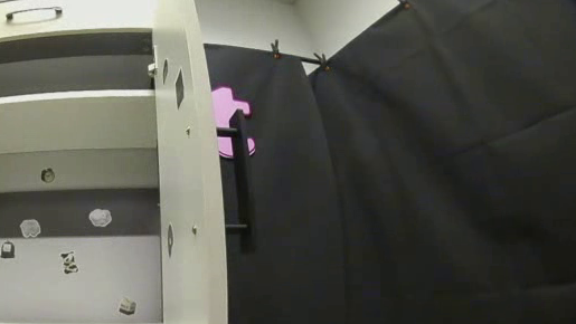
Q: I need the depth offset of pixel (360,103) relative to pixel (423,167), please. Give it in cm. A rough figure will do.
A: 23 cm
Q: I need the depth offset of pixel (399,199) relative to pixel (66,84), please. Give it in cm. A rough figure will do.
A: 23 cm
Q: I need the depth offset of pixel (383,129) relative to pixel (145,287), please. Give it in cm. A rough figure will do.
A: 31 cm
